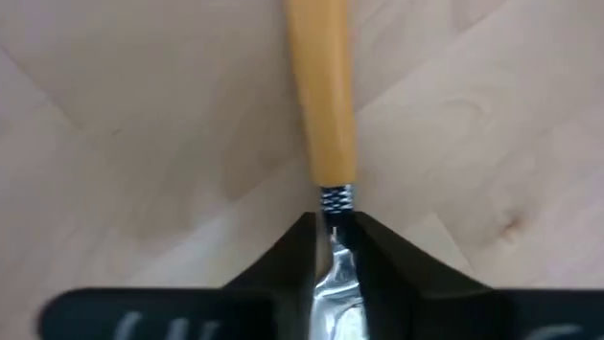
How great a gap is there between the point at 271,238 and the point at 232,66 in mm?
51

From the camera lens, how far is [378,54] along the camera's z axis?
0.088 meters

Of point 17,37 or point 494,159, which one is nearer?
point 17,37

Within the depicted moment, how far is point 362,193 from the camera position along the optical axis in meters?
0.097

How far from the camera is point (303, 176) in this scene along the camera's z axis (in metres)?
0.091

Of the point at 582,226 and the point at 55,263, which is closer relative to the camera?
the point at 55,263

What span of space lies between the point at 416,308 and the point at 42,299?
0.103 m

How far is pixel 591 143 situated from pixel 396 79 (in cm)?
7.3

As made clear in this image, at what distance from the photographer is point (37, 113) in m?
0.080

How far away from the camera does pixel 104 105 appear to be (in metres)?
0.082

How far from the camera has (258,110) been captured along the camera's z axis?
8.7 centimetres

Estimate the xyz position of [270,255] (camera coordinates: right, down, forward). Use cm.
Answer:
(-0.7, 2.0, 7.2)

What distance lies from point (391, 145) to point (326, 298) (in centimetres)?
5.1

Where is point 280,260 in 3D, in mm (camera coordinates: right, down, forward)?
(-5, 20, 69)

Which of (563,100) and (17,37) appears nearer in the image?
(17,37)

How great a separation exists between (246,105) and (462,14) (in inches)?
2.64

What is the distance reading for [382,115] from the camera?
0.302 feet

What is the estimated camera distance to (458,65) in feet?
0.301

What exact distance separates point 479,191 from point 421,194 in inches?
0.81

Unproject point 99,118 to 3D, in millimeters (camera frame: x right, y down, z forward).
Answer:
(-54, -14, 82)

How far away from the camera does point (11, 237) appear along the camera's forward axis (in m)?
0.085
